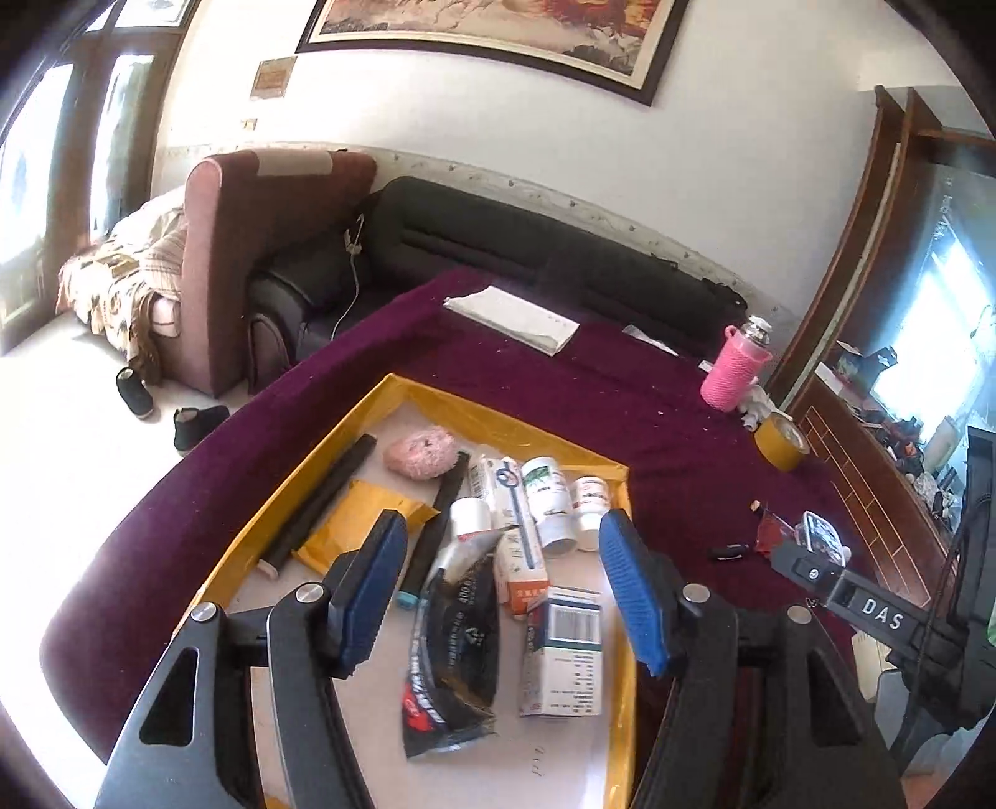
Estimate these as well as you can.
Could you estimate the x, y, z coordinates of the pink puff relative to the camera? I'd like them in centimeters, and the axes are x right, y down, z forward.
-5.9, 2.3, 27.4
Output the position of the black foil pouch relative to the camera: x, y, z in centimeters, axes x right, y down, z forward.
-2.1, 10.8, 15.9
